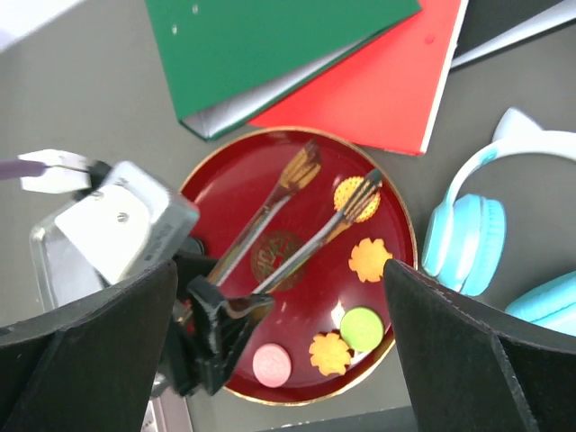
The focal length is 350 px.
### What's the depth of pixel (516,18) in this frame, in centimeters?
31.9 centimeters

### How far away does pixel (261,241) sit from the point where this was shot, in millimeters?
416 millimeters

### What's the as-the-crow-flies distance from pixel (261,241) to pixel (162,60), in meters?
0.246 meters

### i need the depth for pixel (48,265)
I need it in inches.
20.8 inches

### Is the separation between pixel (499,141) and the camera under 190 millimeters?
no

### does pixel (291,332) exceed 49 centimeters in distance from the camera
no

